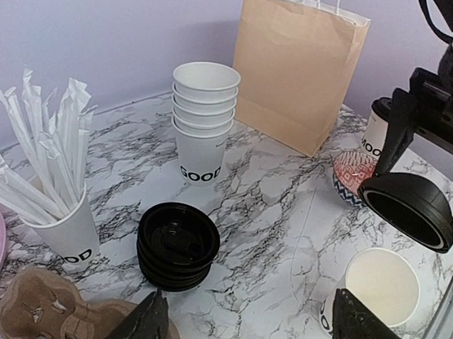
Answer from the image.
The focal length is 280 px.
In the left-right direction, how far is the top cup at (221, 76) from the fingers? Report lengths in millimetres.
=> 37 millimetres to the left or so.
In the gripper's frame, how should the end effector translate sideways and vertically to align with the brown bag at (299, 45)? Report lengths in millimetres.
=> Move 84 millimetres to the right and 88 millimetres up.
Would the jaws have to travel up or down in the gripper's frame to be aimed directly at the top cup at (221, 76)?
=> In the tool frame, the vertical direction toward the top cup at (221, 76) is up.
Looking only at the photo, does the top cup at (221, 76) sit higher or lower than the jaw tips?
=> The top cup at (221, 76) is higher in the photo.
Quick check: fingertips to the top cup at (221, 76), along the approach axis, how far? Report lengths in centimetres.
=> Around 31.5 centimetres to go.
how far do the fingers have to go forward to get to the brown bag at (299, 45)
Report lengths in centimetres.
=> 40.4 centimetres ahead.
